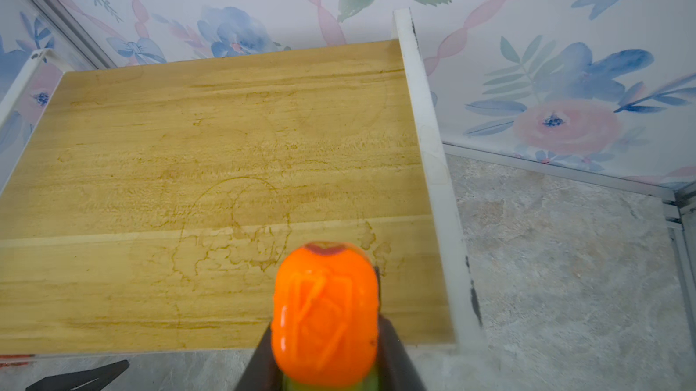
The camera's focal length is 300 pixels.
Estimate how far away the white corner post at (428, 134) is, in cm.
16.8
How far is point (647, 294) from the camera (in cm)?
42.5
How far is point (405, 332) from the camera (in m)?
0.142
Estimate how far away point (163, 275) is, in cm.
16.7
